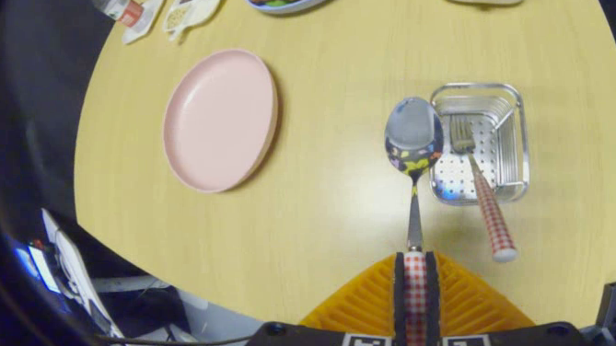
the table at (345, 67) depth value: 35 centimeters
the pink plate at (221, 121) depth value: 41 centimeters
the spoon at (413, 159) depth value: 16 centimeters
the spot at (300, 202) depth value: 35 centimeters
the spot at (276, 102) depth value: 36 centimeters
